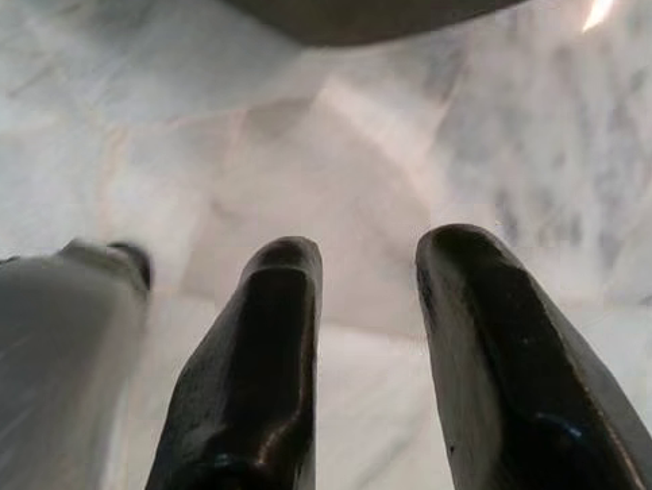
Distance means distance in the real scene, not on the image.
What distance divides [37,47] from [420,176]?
0.44 m

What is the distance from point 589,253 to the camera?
759 millimetres

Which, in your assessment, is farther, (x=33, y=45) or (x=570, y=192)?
(x=570, y=192)

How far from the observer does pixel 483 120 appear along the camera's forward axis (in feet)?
2.23

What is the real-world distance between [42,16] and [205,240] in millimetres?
275

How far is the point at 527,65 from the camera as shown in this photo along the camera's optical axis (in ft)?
2.27

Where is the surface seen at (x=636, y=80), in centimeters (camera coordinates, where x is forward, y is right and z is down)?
(74.8, 41.3, -21.9)

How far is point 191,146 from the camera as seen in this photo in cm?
58.3

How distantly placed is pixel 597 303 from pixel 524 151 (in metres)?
0.25

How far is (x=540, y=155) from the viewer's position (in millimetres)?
711

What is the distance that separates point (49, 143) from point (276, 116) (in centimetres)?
23.8

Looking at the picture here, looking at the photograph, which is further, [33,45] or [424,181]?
[424,181]

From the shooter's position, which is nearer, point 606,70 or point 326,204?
point 326,204

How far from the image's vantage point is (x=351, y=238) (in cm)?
64.3

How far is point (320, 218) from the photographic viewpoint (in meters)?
0.63

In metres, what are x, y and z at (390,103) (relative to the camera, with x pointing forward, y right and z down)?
(0.640, 0.074, -0.164)

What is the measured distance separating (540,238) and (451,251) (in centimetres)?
69.0

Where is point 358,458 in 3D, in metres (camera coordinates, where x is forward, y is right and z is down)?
(0.678, 0.040, 0.268)

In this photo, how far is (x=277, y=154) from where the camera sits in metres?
0.61

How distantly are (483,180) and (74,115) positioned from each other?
0.48 m

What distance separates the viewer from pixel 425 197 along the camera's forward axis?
666 mm
